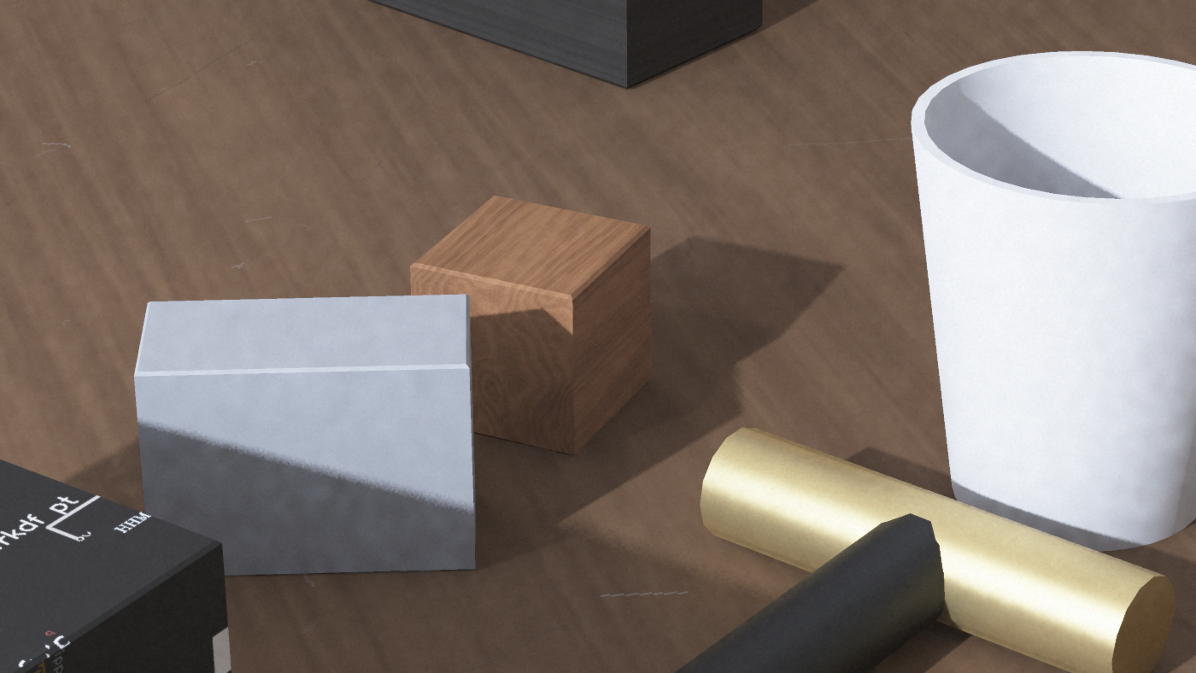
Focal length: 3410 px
Question: What distance is the block located at x=548, y=317 from the camera at? Round it. Spell it out.
Answer: eighty-two centimetres

Question: does the cup located at x=1065, y=289 sit further than 100 centimetres away from the lens
(yes/no)
Answer: no

Question: Please tell me the depth of point x=1074, y=154 as seen from the camera. Round it. Spell it out.
Answer: eighty-two centimetres

Question: At what distance from the camera does point x=462, y=442 appear? Round it. Spell it out.
Answer: seventy-seven centimetres

Question: Which one is less deep in the scene, point x=522, y=341 or point x=249, y=159?
Answer: point x=522, y=341

Question: Length of the straight line joining point x=462, y=442 and point x=829, y=551? Round it. Spell it out.
Answer: nine centimetres

Question: Compute the depth of point x=571, y=192 in camera coordinates. Round it. Spell it out.
Answer: ninety-eight centimetres

Question: Judging from the image, how far is the block located at x=548, y=317 from the cup located at x=1065, y=289? Round it. Spell it out.
Answer: thirteen centimetres

